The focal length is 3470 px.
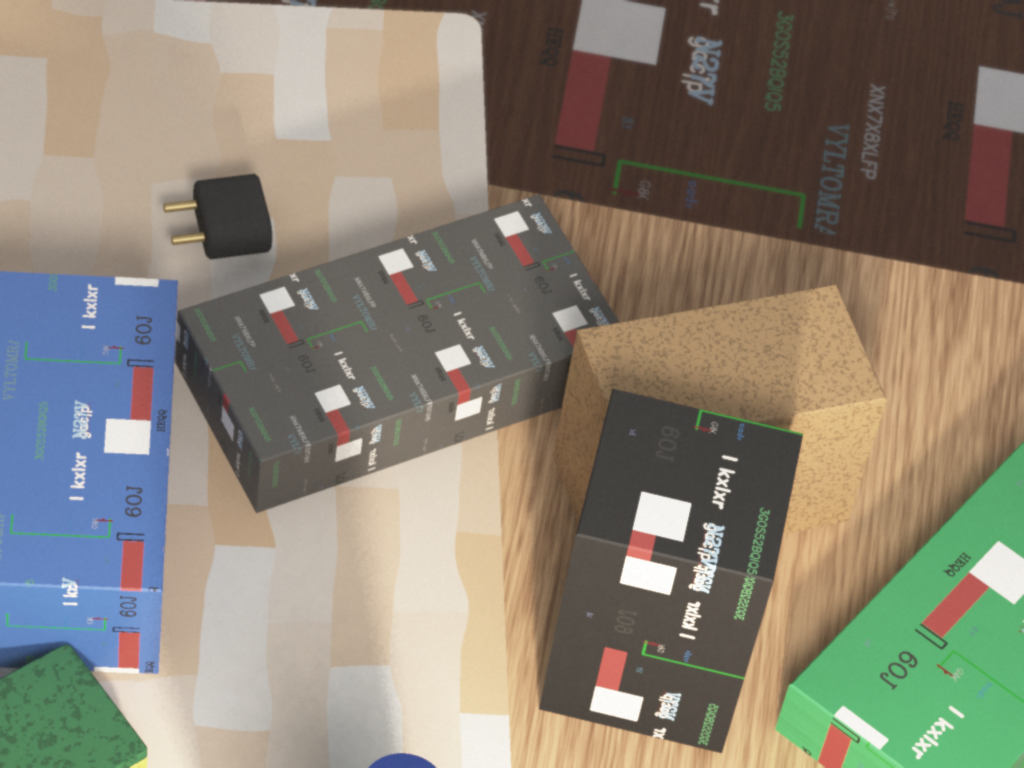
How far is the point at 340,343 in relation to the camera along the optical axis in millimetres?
1495

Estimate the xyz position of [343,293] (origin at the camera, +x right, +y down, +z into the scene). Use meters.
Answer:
(-0.073, -0.039, 1.511)

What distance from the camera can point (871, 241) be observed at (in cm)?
265.6

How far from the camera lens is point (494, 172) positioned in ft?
8.719

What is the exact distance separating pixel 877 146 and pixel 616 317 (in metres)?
1.229

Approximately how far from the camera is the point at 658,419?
1.375 metres

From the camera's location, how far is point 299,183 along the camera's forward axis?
62.86 inches

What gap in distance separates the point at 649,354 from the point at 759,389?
0.048 m

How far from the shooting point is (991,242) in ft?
8.754

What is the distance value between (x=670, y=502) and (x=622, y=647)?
0.074m

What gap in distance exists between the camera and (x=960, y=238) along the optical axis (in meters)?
2.667

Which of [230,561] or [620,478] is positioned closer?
[620,478]

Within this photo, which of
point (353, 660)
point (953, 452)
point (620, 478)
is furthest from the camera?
point (953, 452)

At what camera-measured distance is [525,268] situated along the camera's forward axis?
1530mm

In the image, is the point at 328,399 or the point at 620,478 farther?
the point at 328,399

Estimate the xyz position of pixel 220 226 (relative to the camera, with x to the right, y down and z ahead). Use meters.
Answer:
(-0.130, -0.070, 1.550)

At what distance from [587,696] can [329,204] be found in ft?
0.955
